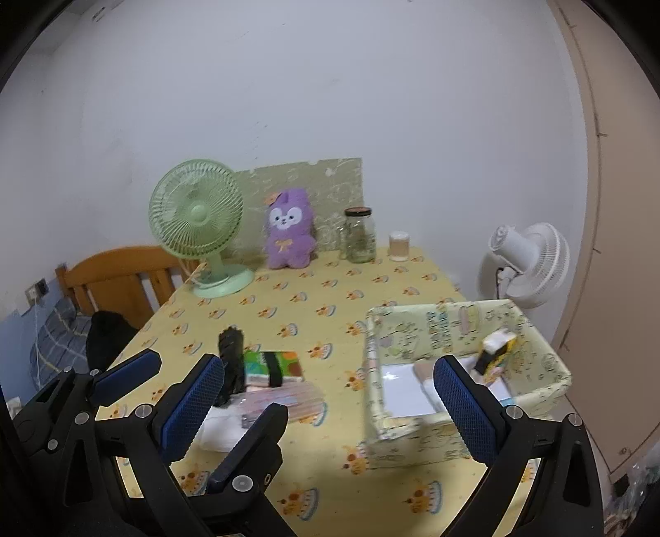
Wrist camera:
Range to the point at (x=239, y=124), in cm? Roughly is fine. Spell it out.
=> Sixty-one centimetres
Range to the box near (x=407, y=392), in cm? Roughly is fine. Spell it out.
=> Twenty-eight centimetres
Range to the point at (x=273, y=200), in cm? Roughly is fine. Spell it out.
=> Sixty-eight centimetres
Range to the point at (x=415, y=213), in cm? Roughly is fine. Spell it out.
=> Seventy-three centimetres
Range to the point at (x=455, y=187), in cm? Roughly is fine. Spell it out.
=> Sixty-nine centimetres
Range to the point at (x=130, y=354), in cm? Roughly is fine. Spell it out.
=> Thirty-eight centimetres
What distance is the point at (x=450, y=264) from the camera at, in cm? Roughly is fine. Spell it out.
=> Eighty-one centimetres
